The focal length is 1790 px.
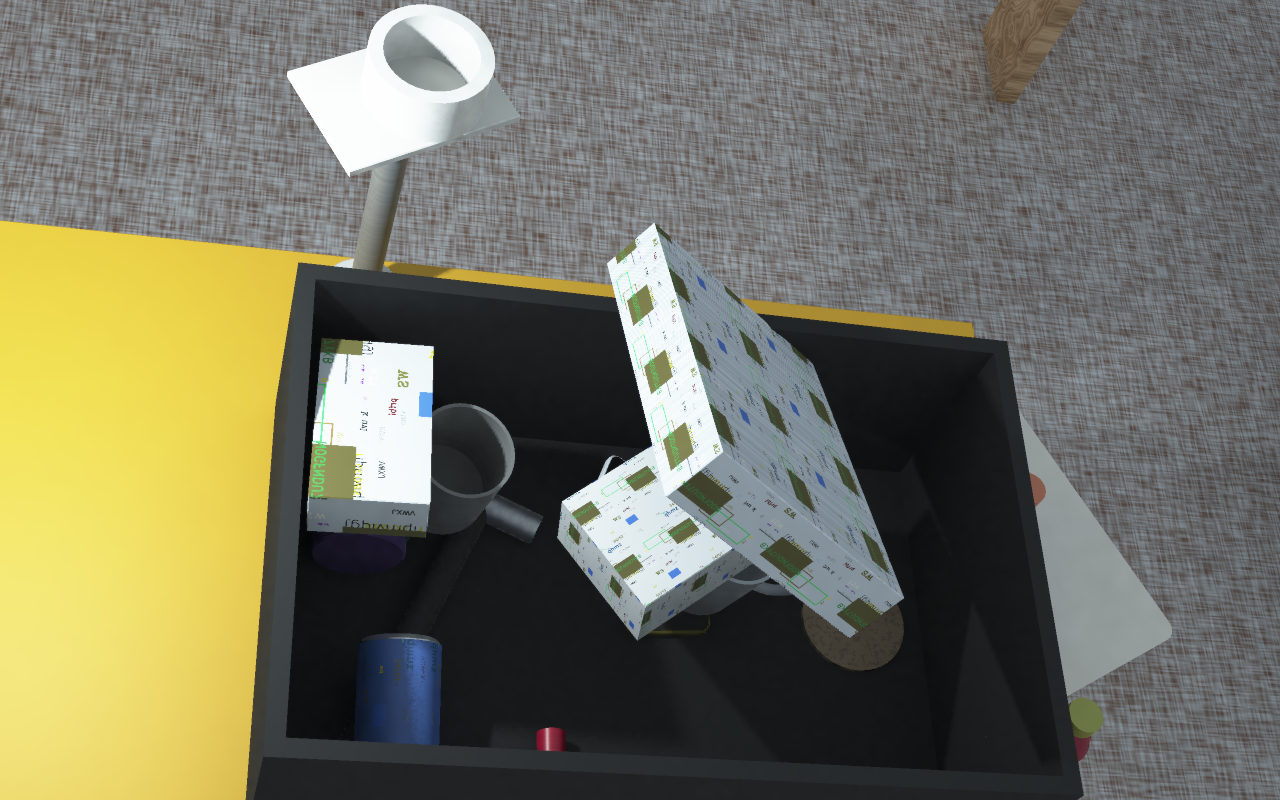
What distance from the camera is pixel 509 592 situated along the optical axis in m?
1.536

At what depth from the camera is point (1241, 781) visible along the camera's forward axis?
8.273 ft

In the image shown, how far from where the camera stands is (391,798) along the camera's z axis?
1274mm

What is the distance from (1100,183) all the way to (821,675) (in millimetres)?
1718

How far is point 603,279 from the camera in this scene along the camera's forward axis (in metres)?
2.683

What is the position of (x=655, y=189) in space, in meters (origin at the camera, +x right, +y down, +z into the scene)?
(0.024, -0.329, 2.796)

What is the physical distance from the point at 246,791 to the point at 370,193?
1.643 ft

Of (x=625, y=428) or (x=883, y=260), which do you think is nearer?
(x=625, y=428)

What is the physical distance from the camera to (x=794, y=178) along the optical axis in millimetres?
2881

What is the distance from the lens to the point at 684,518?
4.559ft

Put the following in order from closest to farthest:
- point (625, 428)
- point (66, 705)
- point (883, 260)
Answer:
point (66, 705) → point (625, 428) → point (883, 260)

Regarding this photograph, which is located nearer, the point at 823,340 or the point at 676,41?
the point at 823,340

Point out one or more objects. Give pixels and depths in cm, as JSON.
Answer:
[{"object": "box", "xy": [372, 439], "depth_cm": 133.3}, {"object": "mug", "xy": [466, 465], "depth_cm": 149.7}]

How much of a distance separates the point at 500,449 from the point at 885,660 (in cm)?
40.8

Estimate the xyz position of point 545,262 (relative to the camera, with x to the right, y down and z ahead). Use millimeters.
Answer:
(-141, -205, 2672)

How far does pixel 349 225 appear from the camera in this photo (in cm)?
261.6

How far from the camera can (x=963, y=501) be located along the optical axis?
1.555 metres

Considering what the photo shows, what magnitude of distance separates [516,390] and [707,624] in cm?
26.3
